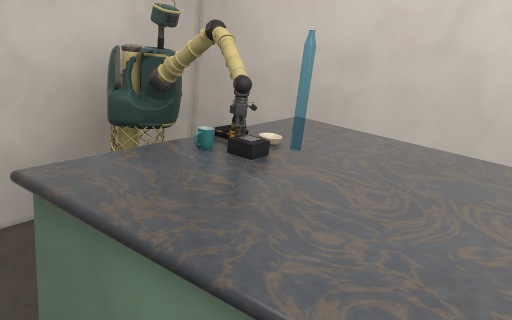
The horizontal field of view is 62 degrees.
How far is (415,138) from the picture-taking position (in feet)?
9.487

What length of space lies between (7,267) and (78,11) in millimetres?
1708

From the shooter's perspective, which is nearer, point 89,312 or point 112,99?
point 89,312

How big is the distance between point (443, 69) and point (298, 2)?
1188mm

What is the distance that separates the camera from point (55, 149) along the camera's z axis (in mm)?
3009

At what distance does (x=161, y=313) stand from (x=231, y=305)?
33.0 centimetres

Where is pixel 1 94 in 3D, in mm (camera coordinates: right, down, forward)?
(-1578, -406, 2620)

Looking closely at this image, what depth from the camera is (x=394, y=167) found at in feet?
6.671

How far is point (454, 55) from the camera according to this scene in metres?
2.662

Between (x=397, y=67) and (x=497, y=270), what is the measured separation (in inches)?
77.82

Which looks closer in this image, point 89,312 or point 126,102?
point 89,312

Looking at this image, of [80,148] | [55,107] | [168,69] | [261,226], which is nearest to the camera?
[261,226]

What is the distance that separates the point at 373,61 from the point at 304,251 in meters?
2.164

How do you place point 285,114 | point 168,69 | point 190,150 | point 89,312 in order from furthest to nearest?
1. point 285,114
2. point 168,69
3. point 190,150
4. point 89,312

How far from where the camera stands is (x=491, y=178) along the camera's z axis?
80.22 inches

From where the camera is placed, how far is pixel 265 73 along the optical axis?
3502 millimetres

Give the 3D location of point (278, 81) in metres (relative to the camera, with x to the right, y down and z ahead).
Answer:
(0.183, -0.640, 3.443)

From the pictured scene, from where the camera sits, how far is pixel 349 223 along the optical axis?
53.18 inches

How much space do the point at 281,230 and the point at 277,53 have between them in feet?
7.888

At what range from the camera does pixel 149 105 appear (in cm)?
267.0

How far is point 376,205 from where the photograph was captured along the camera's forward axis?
5.012ft

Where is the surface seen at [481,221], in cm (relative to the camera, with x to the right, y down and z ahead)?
(79.7, 21.7, 149.2)

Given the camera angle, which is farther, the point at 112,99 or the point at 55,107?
the point at 55,107
